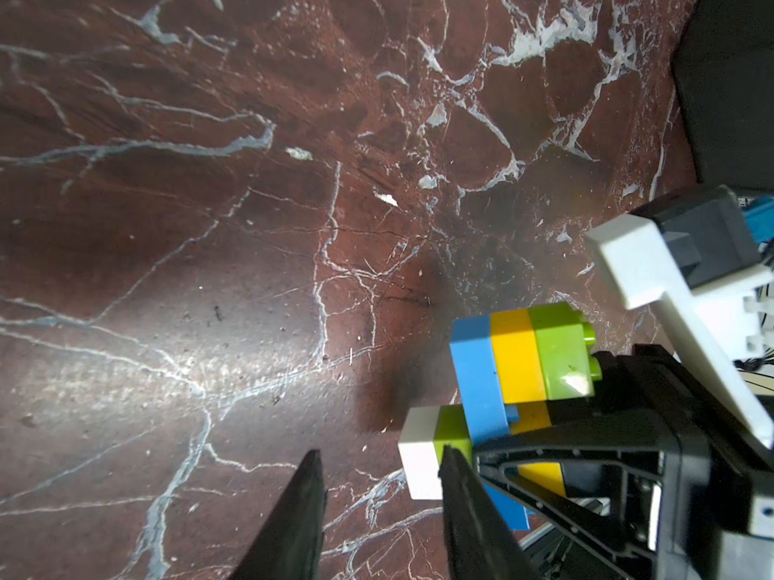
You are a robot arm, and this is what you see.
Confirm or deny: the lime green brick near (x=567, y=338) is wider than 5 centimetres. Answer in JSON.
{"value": false}
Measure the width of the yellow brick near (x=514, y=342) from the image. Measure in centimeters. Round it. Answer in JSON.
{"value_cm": 2}
